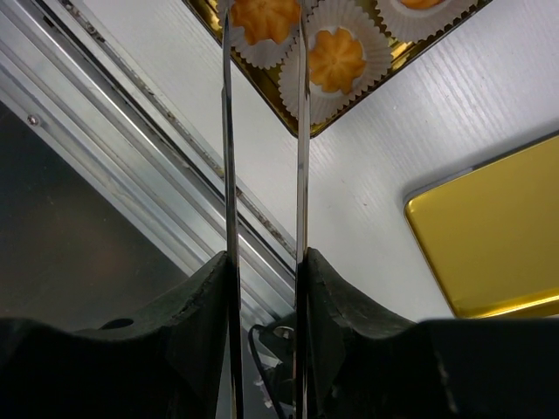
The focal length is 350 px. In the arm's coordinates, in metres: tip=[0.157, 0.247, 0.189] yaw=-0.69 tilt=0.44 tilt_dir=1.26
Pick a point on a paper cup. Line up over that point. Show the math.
Paper cup: pixel (333, 15)
Going straight down, the gripper lands at: (308, 149)
Gap right in the image ~ 0.017 m
Gap up in the image ~ 0.099 m
Image right, in the arm's axes = (cos(yaw), sin(yaw)) = (cos(-0.69), sin(-0.69)) = (0.771, -0.637)
Image up, in the arm's axes = (-sin(yaw), cos(yaw)) = (0.637, 0.771)
Move = gap right * image right + gap up * image up = 0.017 * (0.771, -0.637) + 0.099 * (0.637, 0.771) = (0.076, 0.066) m
New position = tip + move = (0.157, 0.247) + (0.076, 0.066) = (0.233, 0.313) m
Length of the move = sqrt(0.076**2 + 0.066**2) = 0.101 m
Lined up to begin with (within 0.02 m)? 0.101 >= 0.02, so no
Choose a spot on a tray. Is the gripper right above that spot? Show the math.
Tray: pixel (404, 51)
Going straight down, the gripper lands at: (308, 149)
Gap right in the image ~ 0.064 m
Gap up in the image ~ 0.076 m
Image right, in the arm's axes = (cos(yaw), sin(yaw)) = (cos(-0.69), sin(-0.69)) = (0.771, -0.637)
Image up, in the arm's axes = (-sin(yaw), cos(yaw)) = (0.637, 0.771)
Move = gap right * image right + gap up * image up = 0.064 * (0.771, -0.637) + 0.076 * (0.637, 0.771) = (0.098, 0.018) m
New position = tip + move = (0.157, 0.247) + (0.098, 0.018) = (0.255, 0.265) m
Length of the move = sqrt(0.098**2 + 0.018**2) = 0.100 m
Lined up (within 0.02 m)? 0.100 >= 0.02, so no
